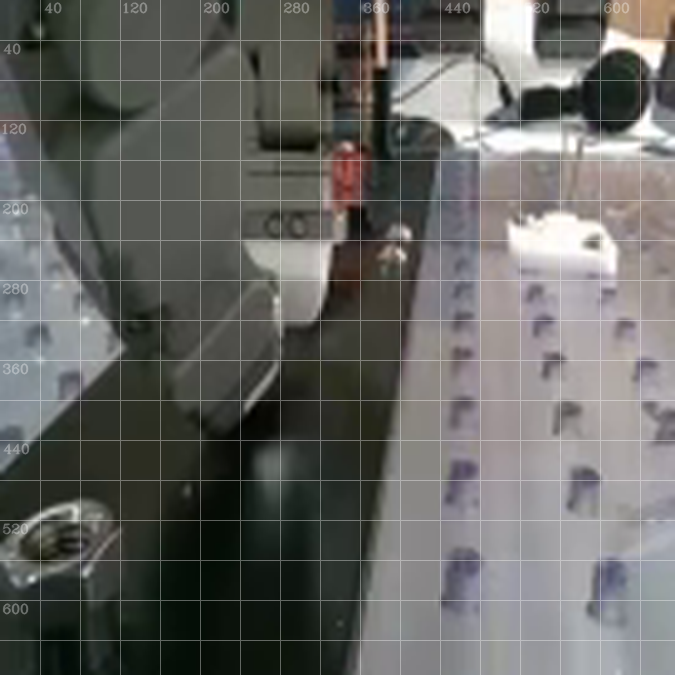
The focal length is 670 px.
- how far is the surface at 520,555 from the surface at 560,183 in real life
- 27.9 cm
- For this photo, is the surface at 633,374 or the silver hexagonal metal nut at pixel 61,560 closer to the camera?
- the silver hexagonal metal nut at pixel 61,560
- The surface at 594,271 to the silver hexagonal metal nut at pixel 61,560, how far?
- 19.9 cm
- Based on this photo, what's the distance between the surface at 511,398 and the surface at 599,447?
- 2.5 cm
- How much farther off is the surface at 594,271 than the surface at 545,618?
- 13.4 cm
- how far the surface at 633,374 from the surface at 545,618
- 8.4 cm
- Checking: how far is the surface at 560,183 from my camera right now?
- 36.1 cm
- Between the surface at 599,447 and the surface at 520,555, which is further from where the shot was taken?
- the surface at 599,447
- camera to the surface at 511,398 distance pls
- 16.1 cm
